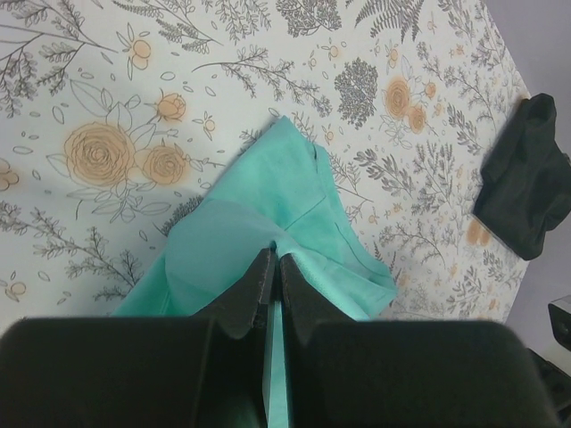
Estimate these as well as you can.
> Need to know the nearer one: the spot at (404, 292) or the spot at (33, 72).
The spot at (33, 72).
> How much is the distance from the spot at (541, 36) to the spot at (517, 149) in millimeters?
About 144 millimetres.
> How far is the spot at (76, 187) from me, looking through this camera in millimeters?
About 212 millimetres.
